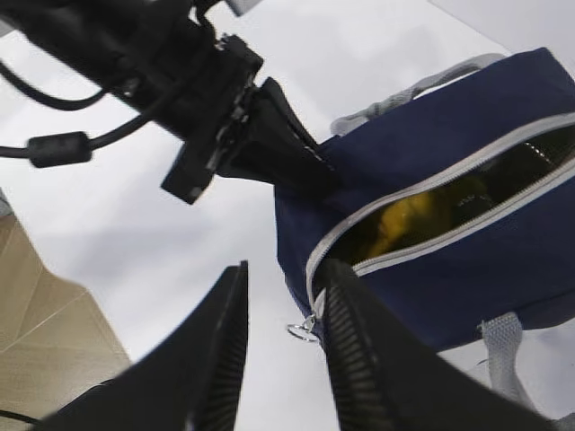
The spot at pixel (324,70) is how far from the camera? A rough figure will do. That's 59 centimetres.
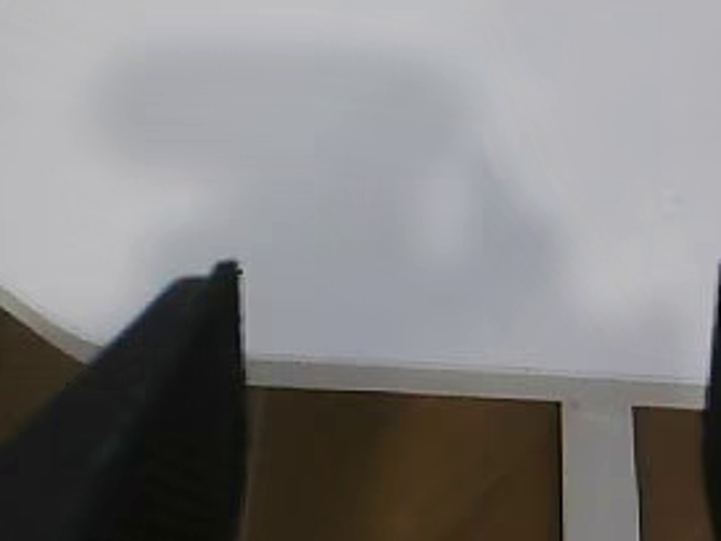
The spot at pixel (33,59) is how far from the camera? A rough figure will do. That's 37 centimetres.
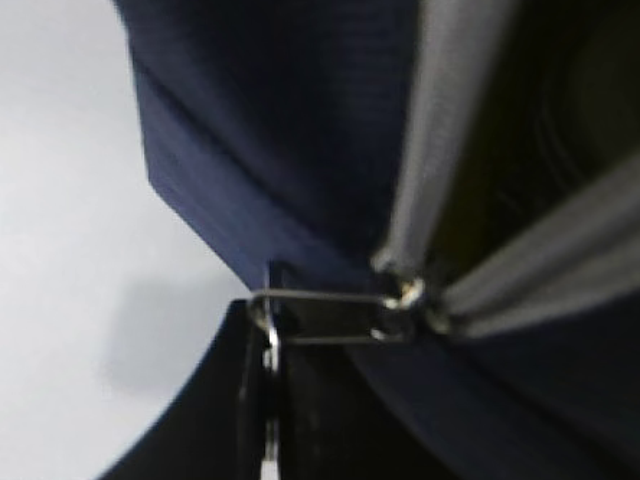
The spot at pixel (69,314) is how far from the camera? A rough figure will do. That's 18 centimetres.
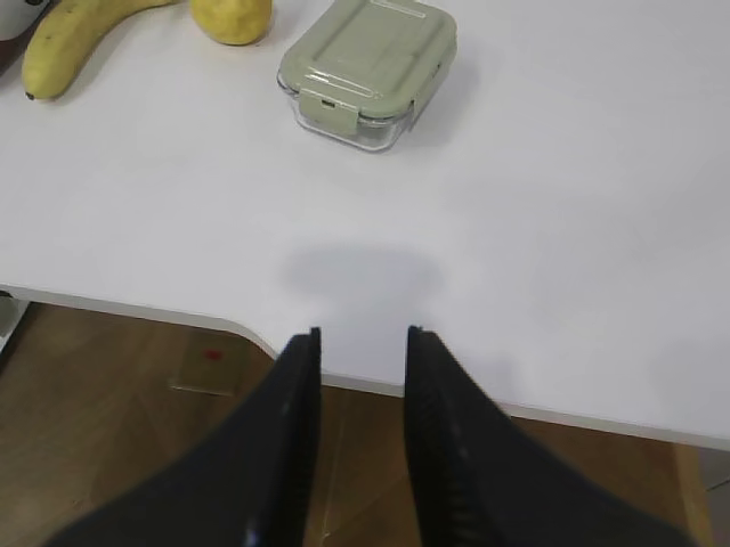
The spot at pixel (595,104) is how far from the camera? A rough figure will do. That's 48 centimetres.
